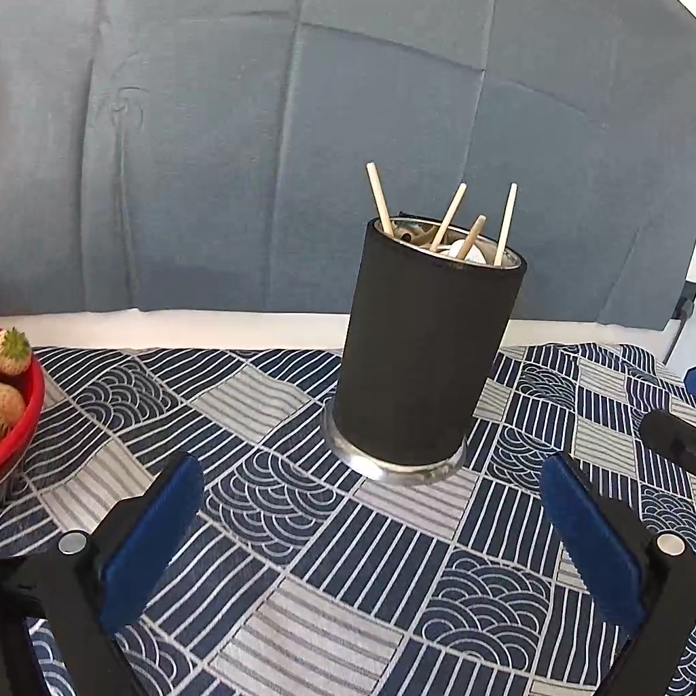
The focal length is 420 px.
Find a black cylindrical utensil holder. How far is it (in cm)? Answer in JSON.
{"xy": [425, 366], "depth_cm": 24.6}
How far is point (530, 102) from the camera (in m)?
0.40
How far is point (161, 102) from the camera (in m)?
0.30
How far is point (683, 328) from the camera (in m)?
0.75
